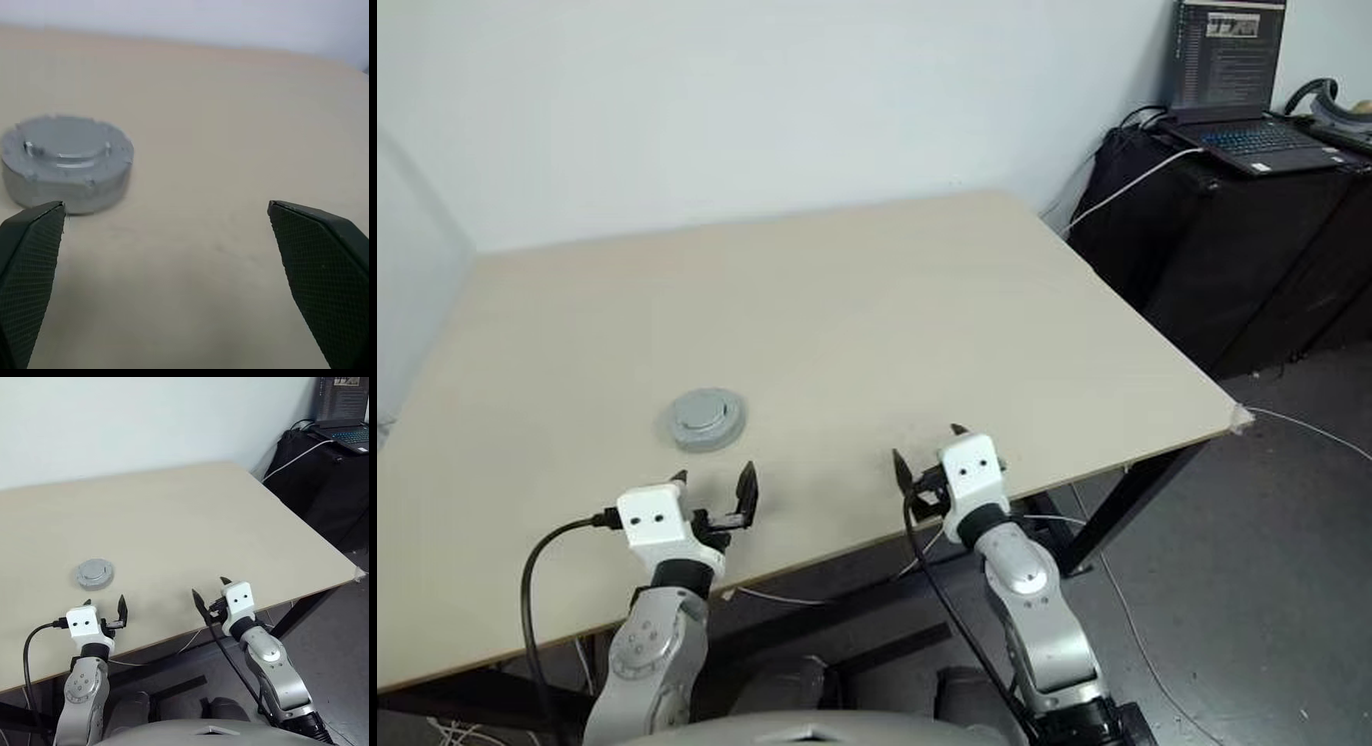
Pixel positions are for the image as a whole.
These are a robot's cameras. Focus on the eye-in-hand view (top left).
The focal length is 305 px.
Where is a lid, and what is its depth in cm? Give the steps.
Location: (67, 145)
Opposite edges: (1, 165), (132, 165)
Apparent span = 132 - 1 = 131 px
Real span ≈ 7.2 cm
Depth = focal length × real span / apparent span = 305 × 7.2 / 131 = 16.8 cm
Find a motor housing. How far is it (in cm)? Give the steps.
Location: (65, 189)
Opposite edges: (1, 164), (132, 164)
Apparent span = 132 - 1 = 131 px
Real span ≈ 7.2 cm
Depth = focal length × real span / apparent span = 305 × 7.2 / 131 = 16.8 cm
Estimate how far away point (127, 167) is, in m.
0.181
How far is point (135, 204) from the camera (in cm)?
19.3
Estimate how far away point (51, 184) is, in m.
0.157
